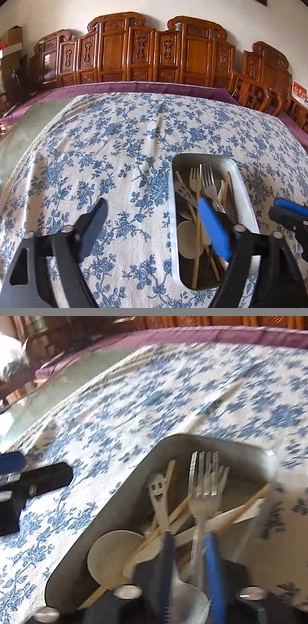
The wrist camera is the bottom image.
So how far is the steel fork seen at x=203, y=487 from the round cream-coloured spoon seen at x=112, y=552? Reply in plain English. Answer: The actual distance between the steel fork seen at x=203, y=487 and the round cream-coloured spoon seen at x=112, y=552 is close to 99 millimeters.
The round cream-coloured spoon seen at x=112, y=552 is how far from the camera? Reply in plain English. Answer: The range from the camera to the round cream-coloured spoon seen at x=112, y=552 is 217 millimeters.
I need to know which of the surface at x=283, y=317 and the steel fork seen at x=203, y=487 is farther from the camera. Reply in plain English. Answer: Of the surface at x=283, y=317 and the steel fork seen at x=203, y=487, the camera is farther from the surface at x=283, y=317.
